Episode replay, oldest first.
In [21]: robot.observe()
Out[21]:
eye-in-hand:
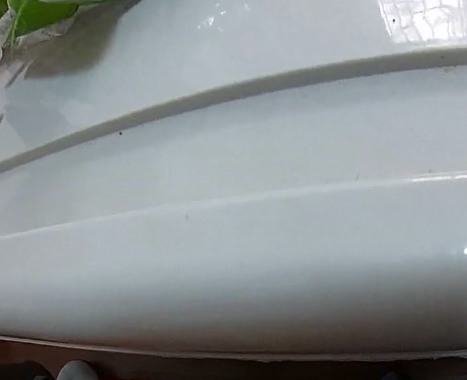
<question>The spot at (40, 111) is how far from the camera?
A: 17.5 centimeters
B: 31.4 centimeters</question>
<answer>A</answer>
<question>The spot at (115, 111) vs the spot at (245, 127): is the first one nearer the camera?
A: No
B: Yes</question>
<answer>A</answer>
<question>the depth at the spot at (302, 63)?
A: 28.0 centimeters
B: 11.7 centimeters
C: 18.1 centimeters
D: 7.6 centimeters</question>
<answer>B</answer>
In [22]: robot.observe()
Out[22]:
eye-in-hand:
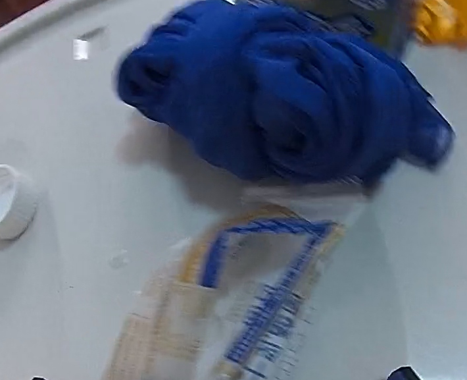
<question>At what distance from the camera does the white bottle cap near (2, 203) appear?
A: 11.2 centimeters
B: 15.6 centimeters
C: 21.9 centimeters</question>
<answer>B</answer>
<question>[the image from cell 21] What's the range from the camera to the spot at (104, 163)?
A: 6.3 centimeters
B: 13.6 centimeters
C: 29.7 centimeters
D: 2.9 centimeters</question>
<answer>B</answer>
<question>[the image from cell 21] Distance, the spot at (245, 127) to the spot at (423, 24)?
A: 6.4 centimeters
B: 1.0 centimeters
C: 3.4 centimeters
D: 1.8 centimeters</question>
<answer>A</answer>
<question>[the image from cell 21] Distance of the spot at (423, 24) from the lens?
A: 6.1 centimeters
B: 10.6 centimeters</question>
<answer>B</answer>
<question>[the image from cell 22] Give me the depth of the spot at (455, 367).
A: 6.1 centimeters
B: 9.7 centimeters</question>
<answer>B</answer>
